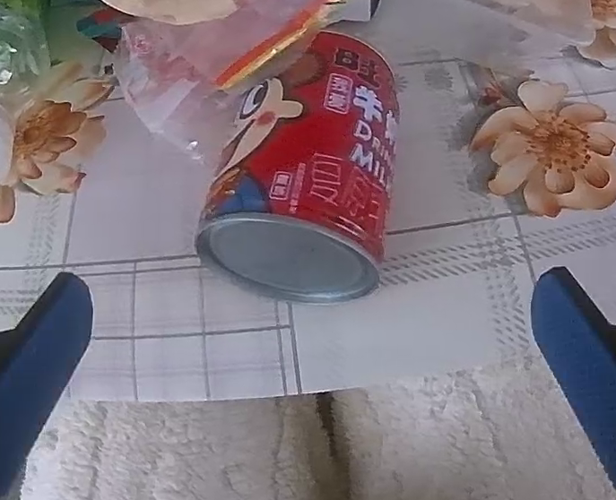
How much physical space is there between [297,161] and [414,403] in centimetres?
13.2

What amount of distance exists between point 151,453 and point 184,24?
181mm

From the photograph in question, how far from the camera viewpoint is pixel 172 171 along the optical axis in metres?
0.252

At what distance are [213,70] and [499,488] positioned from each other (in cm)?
20.9

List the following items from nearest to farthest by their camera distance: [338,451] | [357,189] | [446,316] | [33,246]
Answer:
[357,189], [446,316], [33,246], [338,451]

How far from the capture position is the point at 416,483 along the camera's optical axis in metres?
0.230

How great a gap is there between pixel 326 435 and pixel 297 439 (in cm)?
2.4

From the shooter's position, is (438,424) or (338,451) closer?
(438,424)

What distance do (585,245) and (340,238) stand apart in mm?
122

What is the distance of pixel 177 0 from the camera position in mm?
182

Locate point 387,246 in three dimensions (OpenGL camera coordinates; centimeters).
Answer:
(3.3, 0.1, -22.8)

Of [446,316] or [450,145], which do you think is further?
[450,145]

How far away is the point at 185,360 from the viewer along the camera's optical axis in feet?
0.698

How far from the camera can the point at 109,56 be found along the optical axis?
292 millimetres

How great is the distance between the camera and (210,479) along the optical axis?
224mm

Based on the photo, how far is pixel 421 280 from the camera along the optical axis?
0.220 m

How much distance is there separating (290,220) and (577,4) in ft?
0.831

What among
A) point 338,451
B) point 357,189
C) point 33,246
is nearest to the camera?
point 357,189

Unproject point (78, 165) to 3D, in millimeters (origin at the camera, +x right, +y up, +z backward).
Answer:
(-115, 39, -258)

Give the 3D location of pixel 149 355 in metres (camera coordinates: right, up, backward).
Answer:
(-0.063, -0.044, -0.214)

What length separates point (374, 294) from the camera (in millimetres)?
219

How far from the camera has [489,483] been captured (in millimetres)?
215

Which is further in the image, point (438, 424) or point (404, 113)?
point (404, 113)
